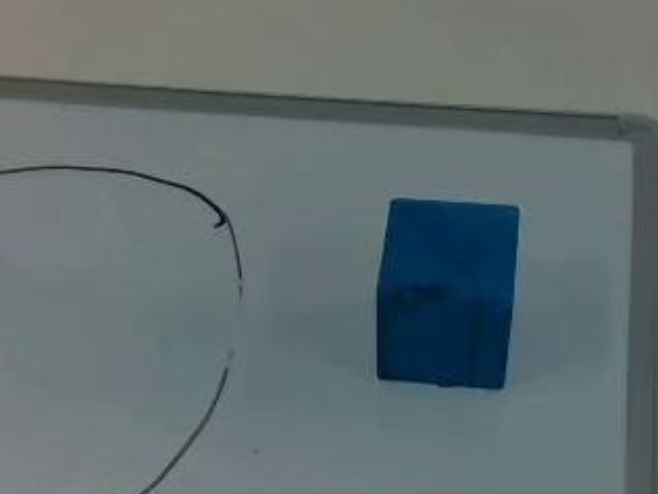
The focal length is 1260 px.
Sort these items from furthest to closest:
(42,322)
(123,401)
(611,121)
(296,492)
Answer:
(611,121), (42,322), (123,401), (296,492)

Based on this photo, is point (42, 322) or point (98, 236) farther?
point (98, 236)

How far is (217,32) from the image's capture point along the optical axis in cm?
66.2

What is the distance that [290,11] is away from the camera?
0.673m

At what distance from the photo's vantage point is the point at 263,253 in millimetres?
537

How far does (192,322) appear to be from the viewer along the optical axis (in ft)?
1.673

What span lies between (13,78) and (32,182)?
0.080 meters

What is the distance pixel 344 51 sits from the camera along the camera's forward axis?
645mm

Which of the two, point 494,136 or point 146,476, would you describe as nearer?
point 146,476

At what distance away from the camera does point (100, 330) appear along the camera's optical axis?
510 mm

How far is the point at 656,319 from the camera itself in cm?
49.7

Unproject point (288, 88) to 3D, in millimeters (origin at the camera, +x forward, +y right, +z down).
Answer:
(625, -19, -76)

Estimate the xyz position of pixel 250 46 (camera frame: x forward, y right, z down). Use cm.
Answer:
(65.2, -3.9, -9.9)

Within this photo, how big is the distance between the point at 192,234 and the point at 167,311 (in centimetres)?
4.6

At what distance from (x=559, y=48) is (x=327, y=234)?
17.4cm

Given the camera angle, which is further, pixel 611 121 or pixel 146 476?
pixel 611 121

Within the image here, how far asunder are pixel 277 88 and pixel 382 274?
199 millimetres

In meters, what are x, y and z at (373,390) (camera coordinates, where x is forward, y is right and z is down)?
(0.478, 0.017, 0.054)

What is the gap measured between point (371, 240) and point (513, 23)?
0.176 meters

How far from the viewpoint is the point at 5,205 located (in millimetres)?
568

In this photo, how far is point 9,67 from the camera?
0.648 meters

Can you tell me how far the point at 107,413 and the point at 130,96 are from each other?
19.3 cm

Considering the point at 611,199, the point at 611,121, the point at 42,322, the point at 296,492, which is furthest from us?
the point at 611,121
